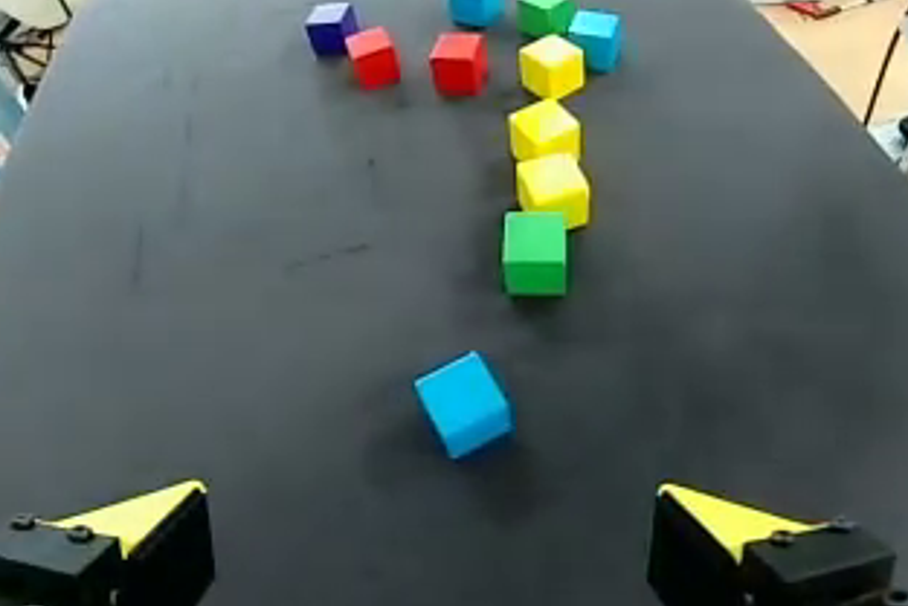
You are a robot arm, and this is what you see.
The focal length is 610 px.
Is the blue cube near 468,404 narrow enough for the fingers, given they open to 2 cm? Answer in JSON.
=> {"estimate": false}
How must the yellow cube near 552,184 translate in the camera frame (left/right, up/down, forward/back) to arrive where the green cube near 532,236 is? Use centimetres. A rough figure will do. Use signs: + is right and up and forward. Answer in JSON.
=> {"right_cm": -1, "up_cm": -3, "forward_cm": -2}
Vertically in the image, from the blue cube near 468,404 to the yellow cube near 552,184: up or down? Answer in JSON.
=> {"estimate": "up"}
